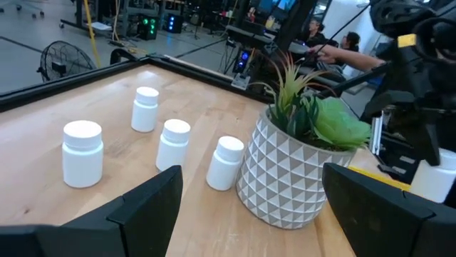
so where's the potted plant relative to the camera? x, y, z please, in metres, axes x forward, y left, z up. (0.260, -0.088, -0.005)
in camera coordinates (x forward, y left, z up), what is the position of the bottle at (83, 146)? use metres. (0.244, 0.157, -0.017)
